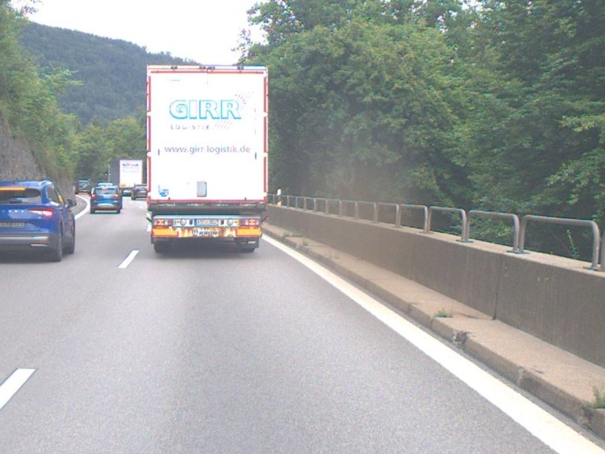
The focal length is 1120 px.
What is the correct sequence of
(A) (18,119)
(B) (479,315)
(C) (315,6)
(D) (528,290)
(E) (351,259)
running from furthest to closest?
1. (C) (315,6)
2. (A) (18,119)
3. (E) (351,259)
4. (B) (479,315)
5. (D) (528,290)

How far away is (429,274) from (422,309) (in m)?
3.12

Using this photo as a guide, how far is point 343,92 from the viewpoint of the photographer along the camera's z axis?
5553cm

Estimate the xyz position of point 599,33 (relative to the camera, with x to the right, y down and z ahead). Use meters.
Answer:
(7.85, -4.88, 29.89)

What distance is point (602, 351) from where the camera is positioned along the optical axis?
30.3 ft

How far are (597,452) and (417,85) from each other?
47.8 m

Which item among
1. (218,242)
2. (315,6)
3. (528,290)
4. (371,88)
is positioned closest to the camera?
(528,290)

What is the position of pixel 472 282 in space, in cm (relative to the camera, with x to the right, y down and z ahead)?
(206, 64, 1370)

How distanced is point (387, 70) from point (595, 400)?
48.9 m

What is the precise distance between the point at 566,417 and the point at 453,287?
7.03m

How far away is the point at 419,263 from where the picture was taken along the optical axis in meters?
17.1

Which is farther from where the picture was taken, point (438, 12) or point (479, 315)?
point (438, 12)

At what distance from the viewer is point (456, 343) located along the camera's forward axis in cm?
1116

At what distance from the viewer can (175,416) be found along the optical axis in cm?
747

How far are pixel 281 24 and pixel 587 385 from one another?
63.5m

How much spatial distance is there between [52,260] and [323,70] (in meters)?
33.9

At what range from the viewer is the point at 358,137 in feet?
176

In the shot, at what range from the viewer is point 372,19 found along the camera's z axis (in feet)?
208

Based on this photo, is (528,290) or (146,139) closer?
(528,290)

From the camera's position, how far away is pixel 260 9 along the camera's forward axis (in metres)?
66.0

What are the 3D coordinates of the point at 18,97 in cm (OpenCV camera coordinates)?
(-1154, -502, 4452)

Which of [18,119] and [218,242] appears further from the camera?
[18,119]

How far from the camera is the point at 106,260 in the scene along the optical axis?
23.1 meters
